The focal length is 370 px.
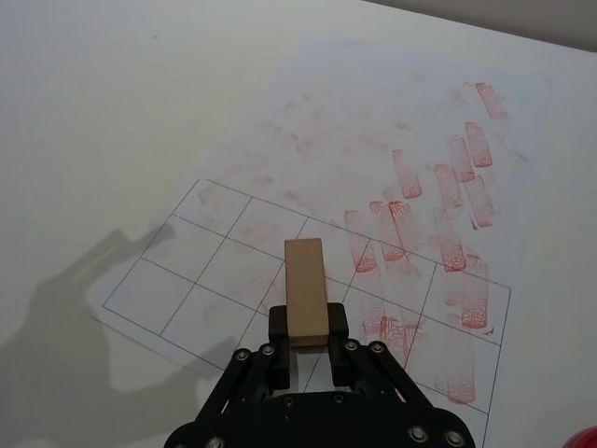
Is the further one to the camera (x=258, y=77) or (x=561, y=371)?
(x=258, y=77)

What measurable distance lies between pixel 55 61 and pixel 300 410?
1.109 feet

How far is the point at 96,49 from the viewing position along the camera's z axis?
1.004 feet

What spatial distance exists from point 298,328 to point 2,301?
7.01 inches

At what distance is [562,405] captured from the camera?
17.5 cm

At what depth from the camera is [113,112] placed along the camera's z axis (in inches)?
10.83

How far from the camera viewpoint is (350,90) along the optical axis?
10.66 inches

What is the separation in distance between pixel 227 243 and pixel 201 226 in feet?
0.070

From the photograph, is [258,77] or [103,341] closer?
[103,341]

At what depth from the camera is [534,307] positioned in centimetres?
19.8

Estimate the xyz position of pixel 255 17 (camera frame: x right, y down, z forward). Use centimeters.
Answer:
(-3.9, -17.8, 31.4)

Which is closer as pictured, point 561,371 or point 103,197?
point 561,371

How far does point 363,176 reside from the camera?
0.237 meters

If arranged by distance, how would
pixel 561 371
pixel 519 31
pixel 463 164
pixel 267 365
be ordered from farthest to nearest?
pixel 519 31, pixel 463 164, pixel 561 371, pixel 267 365

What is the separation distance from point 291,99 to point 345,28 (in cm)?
8.9

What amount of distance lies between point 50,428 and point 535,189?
0.298 m

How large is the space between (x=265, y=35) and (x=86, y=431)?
295mm

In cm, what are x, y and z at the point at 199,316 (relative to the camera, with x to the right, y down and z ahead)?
(-5.7, 5.2, 20.4)

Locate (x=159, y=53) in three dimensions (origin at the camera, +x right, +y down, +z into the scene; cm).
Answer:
(-11.6, -14.1, 30.0)

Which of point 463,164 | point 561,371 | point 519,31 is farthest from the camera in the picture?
point 519,31

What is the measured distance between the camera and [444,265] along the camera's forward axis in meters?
0.206

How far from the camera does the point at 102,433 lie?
176 millimetres

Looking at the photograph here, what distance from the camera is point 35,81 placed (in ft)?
0.954
